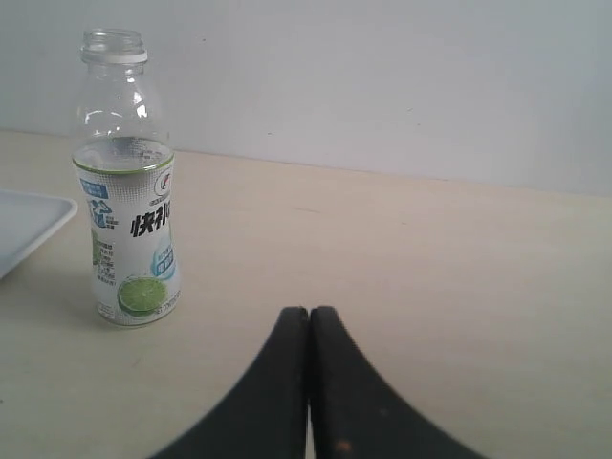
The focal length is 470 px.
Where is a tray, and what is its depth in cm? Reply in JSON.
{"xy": [29, 225], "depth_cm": 50.6}
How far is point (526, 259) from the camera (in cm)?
52.5
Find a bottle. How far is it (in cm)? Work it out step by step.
Location: (125, 191)
Edge pixels: (116, 30), (130, 325)
Size in the image = √((130 - 116)² + (325 - 30)²) = 295 px
Physical size ≈ 22.5 cm
Depth = focal length · physical size / size in the image = 470 · 22.5 / 295 = 35.8 cm
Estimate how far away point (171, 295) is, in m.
0.400
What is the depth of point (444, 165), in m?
0.696
